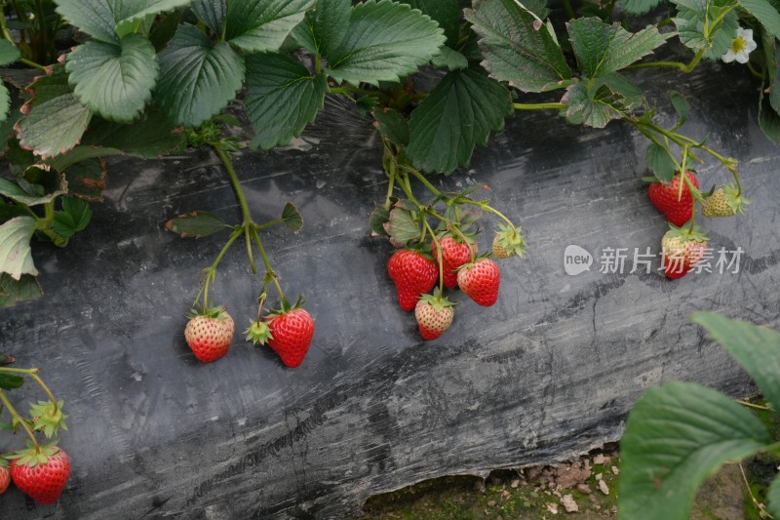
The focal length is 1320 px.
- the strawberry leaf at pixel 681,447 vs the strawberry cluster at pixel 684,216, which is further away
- I think the strawberry cluster.
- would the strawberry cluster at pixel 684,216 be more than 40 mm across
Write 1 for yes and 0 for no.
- 1
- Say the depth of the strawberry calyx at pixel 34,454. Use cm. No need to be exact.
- I'd estimate 81 cm.
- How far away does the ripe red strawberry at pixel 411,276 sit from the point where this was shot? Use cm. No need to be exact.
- It's about 89 cm away.
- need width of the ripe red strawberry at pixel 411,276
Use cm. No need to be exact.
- The ripe red strawberry at pixel 411,276: about 3 cm.
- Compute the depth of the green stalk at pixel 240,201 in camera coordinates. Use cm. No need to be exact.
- Maybe 90 cm.
